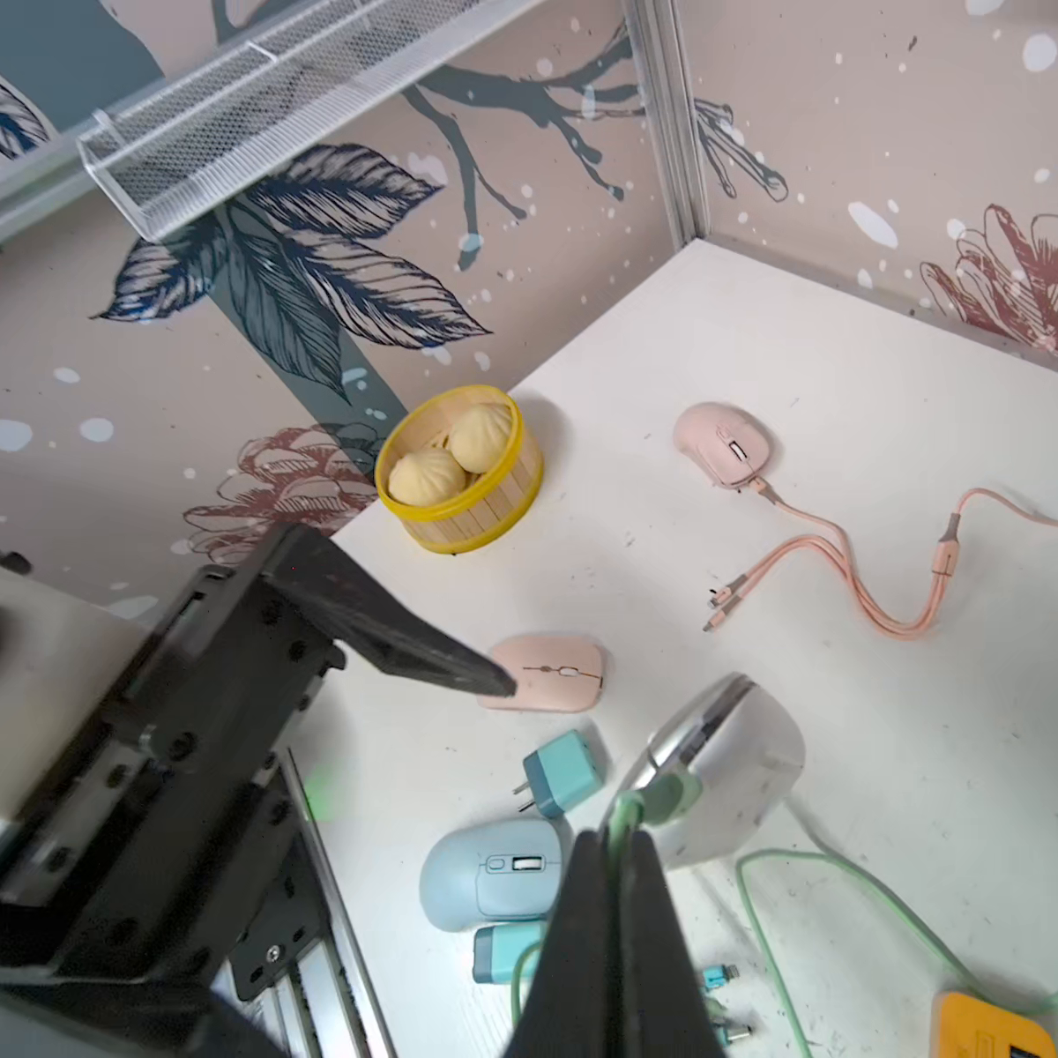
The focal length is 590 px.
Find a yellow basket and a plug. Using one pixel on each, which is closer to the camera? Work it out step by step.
Yellow basket: pixel (473, 519), depth ≈ 57.1 cm
Plug: pixel (561, 773), depth ≈ 42.4 cm
Comparison: 42.4 < 57.1
Answer: plug
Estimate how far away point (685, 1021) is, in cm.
6.1
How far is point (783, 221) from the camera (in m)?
0.721
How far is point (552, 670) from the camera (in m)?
0.475
